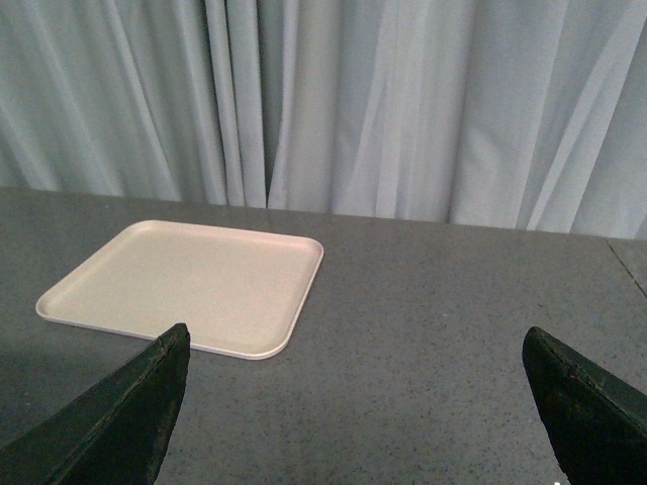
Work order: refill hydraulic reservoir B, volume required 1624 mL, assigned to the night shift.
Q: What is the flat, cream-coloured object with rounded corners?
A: A shallow rectangular tray
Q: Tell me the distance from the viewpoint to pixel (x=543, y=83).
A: The range from the camera to pixel (x=543, y=83) is 47.8 cm.
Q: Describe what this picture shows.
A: A pale, shallow tray sits on a dark grey surface in front of a light curtain, with two dark gripper fingers reaching in from the lower edges.
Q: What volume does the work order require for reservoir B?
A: The work order requires 1624 mL for reservoir B.
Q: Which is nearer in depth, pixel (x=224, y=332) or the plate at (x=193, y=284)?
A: Of pixel (x=224, y=332) and the plate at (x=193, y=284), the lower depth value goes to pixel (x=224, y=332).
